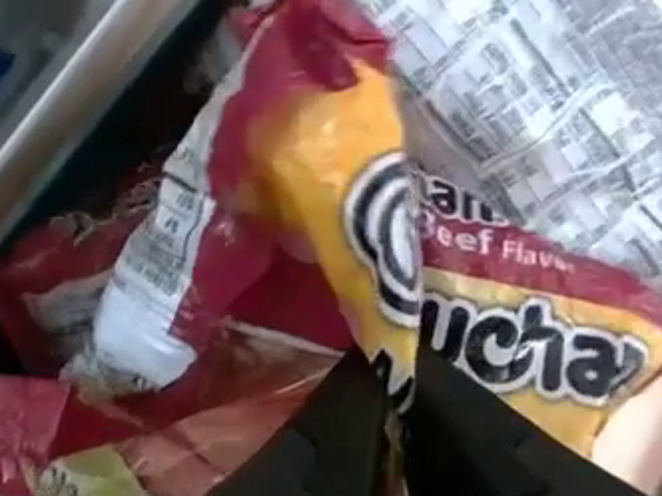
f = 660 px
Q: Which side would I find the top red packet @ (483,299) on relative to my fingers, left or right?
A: right
